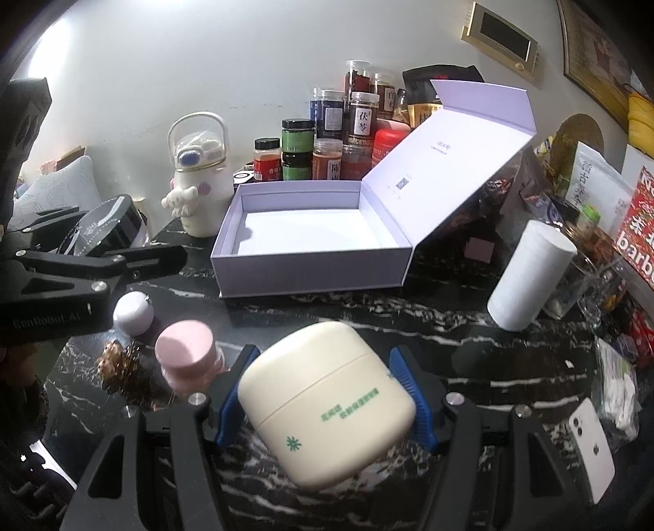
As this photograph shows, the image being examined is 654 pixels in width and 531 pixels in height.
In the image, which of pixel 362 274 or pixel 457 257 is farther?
pixel 457 257

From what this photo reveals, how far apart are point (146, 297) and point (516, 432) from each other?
311mm

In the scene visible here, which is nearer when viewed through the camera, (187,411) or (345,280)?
(187,411)

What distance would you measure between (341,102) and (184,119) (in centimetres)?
32.9

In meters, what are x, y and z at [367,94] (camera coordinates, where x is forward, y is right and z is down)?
(0.402, 0.088, -0.384)

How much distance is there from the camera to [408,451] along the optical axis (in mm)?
161

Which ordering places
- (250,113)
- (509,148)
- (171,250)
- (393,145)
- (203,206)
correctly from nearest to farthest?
1. (171,250)
2. (509,148)
3. (203,206)
4. (393,145)
5. (250,113)

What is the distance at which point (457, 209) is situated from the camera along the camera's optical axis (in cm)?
24.2

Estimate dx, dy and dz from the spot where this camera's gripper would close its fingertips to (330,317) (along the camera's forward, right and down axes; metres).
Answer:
(0.138, 0.005, 0.000)

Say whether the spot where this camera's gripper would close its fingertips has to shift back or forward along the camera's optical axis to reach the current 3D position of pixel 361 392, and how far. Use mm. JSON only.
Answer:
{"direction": "back", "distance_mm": 59}

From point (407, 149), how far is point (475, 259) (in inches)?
8.58

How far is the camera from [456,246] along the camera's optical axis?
383 millimetres

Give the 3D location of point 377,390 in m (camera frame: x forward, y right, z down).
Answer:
(0.072, 0.016, 0.034)

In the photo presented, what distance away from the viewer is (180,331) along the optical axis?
0.176m

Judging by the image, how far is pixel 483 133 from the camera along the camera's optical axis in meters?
0.243

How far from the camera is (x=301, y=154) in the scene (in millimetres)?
494

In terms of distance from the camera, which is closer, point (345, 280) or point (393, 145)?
point (345, 280)

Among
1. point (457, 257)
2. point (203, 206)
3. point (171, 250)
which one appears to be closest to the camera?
point (171, 250)

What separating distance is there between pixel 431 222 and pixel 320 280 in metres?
0.145

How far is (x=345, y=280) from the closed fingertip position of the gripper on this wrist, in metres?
0.166

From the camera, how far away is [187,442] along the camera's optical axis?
0.051 m

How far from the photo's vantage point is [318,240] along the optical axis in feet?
1.219

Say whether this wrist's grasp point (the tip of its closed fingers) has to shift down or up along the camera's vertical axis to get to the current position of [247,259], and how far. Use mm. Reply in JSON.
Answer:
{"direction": "up", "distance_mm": 60}

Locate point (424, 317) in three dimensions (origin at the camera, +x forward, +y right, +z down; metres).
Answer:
(0.271, 0.115, 0.040)

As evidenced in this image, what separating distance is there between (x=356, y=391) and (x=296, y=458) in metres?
0.028

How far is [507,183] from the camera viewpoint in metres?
0.315

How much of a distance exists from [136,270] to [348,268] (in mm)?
214
